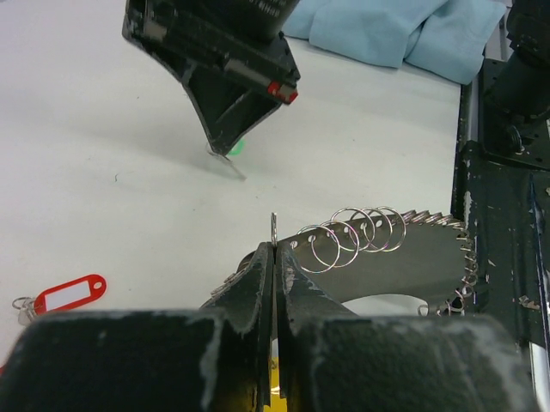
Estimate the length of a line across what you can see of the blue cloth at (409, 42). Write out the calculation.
Physical size ≈ 26.2 cm
Opposite edges: (309, 42), (486, 42)
Size in the image = 486 - 309 = 177 px
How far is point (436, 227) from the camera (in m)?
0.188
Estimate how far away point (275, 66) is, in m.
0.189
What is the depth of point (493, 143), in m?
0.352
